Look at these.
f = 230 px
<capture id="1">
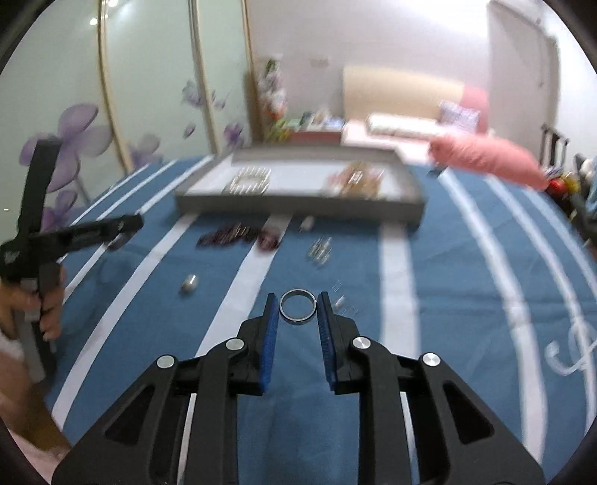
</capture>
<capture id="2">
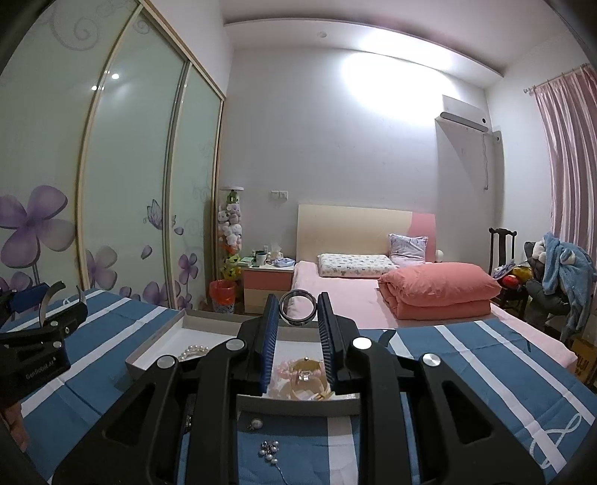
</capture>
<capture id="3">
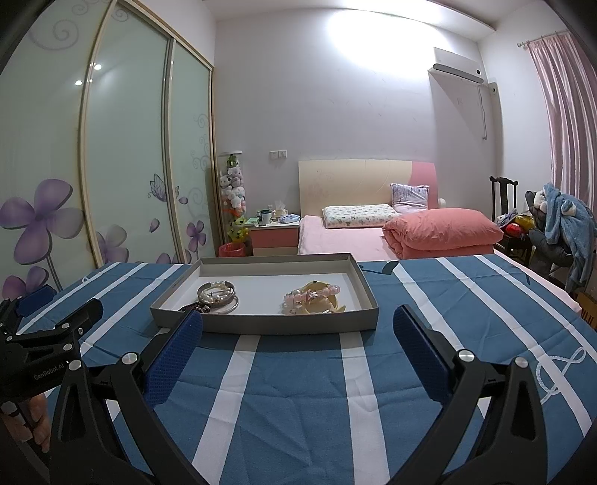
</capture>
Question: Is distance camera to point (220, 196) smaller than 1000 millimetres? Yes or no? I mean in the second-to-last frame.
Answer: no

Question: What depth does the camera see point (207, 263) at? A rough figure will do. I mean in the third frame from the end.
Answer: 219 millimetres

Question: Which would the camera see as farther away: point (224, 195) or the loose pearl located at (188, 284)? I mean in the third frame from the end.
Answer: point (224, 195)

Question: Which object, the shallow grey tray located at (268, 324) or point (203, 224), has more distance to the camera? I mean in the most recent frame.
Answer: point (203, 224)

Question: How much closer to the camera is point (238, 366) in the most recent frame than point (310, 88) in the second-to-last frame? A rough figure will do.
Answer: 1886 millimetres

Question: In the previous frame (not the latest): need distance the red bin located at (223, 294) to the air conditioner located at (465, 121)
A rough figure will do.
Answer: 3243 millimetres

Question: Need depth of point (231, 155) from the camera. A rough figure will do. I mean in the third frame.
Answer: 2066 millimetres

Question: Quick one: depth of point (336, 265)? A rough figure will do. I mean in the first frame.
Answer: 205 millimetres

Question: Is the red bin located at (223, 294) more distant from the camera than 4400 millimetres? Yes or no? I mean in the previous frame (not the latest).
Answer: no

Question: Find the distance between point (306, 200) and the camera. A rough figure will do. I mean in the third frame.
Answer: 2227 millimetres

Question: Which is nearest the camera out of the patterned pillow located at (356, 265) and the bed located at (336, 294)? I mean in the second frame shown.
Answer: the bed

